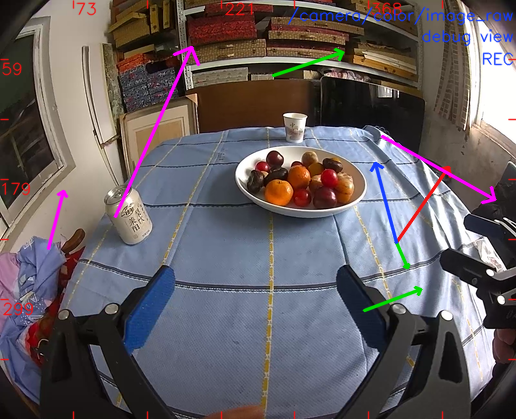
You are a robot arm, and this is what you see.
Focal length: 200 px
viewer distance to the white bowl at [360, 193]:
31.3 centimeters
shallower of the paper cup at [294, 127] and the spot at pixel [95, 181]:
the paper cup at [294, 127]
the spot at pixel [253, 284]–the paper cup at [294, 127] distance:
47.4 centimeters
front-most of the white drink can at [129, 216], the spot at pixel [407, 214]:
the white drink can at [129, 216]
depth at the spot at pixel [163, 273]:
9.7 centimeters
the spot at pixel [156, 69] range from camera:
114.1 centimeters
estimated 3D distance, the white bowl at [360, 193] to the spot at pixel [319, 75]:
137.9 centimeters
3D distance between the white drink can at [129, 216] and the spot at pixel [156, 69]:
157.8 centimeters
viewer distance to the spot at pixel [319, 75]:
119.5 centimeters
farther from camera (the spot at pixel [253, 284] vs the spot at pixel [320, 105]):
the spot at pixel [320, 105]
